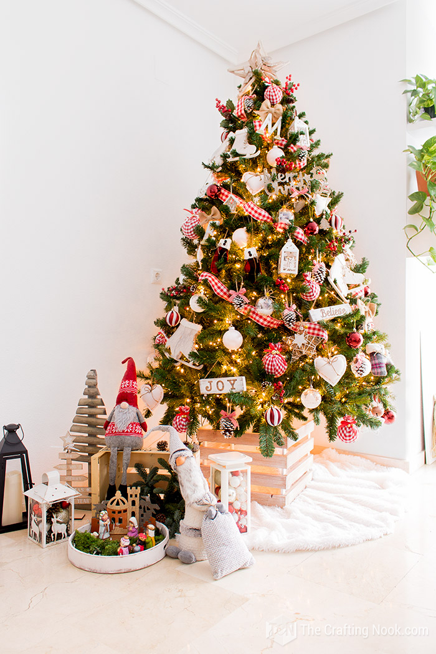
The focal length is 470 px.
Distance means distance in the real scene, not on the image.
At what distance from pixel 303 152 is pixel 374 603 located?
1682mm

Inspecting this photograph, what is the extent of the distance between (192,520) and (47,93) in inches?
72.8

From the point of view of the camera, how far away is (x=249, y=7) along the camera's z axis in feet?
8.55

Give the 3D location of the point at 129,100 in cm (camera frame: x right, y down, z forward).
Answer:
(-45, -116, 243)

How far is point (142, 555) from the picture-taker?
1460 mm

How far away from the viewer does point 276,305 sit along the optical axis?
1.87 meters

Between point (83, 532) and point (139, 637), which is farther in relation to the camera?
point (83, 532)

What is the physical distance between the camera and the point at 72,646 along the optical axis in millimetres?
1099

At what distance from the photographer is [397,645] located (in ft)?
3.67

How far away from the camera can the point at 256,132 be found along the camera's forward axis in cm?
199

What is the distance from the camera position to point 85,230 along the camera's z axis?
2.21m

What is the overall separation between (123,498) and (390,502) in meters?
1.12

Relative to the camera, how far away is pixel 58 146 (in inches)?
83.0

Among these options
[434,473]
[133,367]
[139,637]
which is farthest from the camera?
[434,473]

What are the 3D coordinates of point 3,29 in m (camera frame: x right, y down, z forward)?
(-0.86, -1.20, 1.90)

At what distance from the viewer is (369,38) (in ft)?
8.56

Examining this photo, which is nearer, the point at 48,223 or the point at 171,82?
the point at 48,223

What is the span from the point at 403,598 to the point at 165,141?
92.9 inches

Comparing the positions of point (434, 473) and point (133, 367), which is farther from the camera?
point (434, 473)

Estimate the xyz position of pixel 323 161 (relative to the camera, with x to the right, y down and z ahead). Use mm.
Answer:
(490, -767, 2191)

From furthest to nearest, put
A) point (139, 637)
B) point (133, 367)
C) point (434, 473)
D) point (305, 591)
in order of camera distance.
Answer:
point (434, 473) → point (133, 367) → point (305, 591) → point (139, 637)

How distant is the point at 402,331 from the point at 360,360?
73cm

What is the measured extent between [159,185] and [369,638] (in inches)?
87.1
